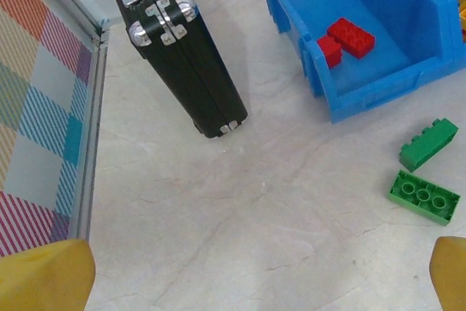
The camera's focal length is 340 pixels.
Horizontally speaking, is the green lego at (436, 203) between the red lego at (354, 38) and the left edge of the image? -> no
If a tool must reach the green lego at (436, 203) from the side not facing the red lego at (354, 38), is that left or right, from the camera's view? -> right
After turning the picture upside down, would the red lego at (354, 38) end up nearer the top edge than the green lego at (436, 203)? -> no
